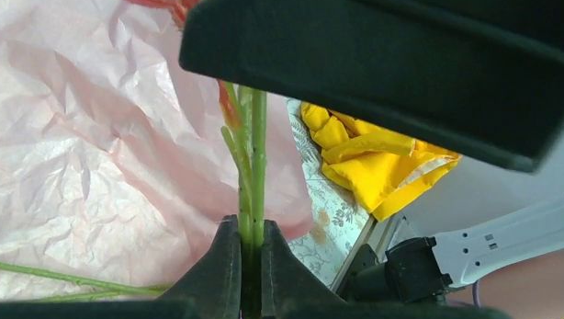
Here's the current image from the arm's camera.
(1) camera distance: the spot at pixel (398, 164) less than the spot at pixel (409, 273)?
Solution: no
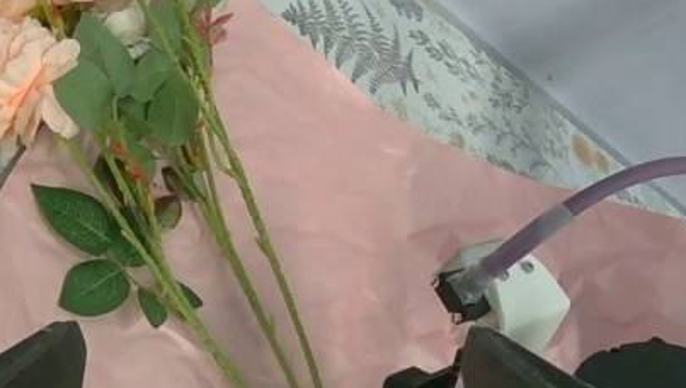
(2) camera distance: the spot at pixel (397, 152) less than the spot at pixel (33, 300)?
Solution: no
